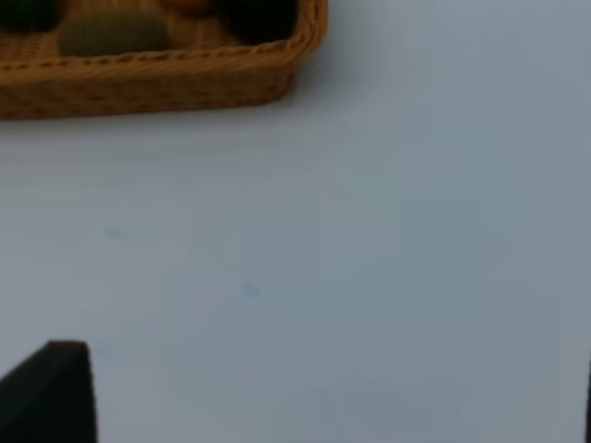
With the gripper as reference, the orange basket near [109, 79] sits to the left.
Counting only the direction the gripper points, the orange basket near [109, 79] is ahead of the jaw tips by 38.4 centimeters.
